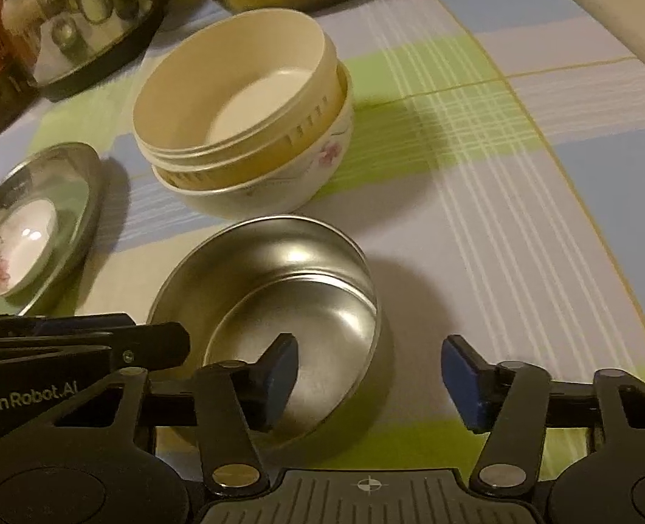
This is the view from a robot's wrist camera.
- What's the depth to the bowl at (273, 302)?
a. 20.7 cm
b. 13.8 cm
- a
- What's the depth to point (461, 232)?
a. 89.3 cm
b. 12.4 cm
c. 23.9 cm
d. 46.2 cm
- c
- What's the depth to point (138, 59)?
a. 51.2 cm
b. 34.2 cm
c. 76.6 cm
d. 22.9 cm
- a
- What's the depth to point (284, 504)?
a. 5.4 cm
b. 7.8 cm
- a
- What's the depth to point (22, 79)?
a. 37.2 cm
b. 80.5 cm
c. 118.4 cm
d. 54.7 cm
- d
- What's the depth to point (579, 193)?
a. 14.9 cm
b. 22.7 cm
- b
